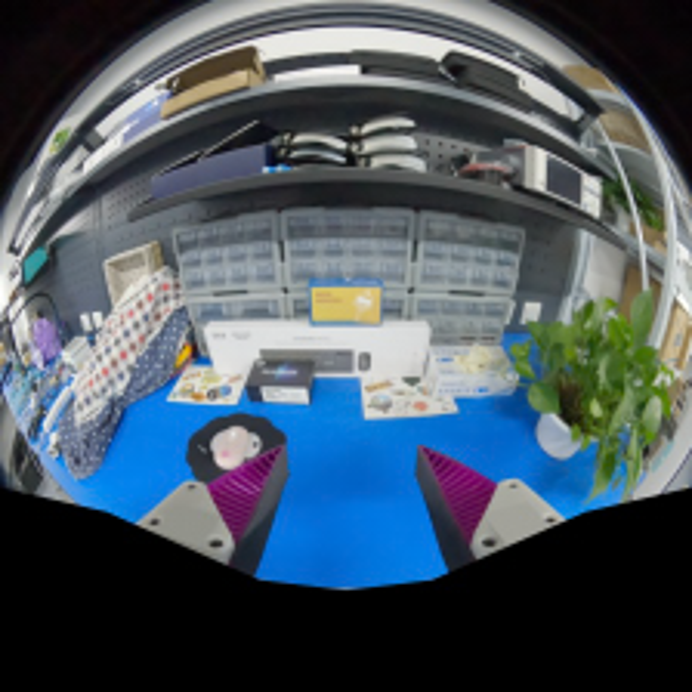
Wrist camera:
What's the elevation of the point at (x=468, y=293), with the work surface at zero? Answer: 20 cm
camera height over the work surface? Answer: 42 cm
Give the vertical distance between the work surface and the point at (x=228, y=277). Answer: 24 cm
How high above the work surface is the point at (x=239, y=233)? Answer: 35 cm
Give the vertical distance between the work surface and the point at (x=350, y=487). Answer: 0 cm
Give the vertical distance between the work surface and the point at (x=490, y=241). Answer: 34 cm
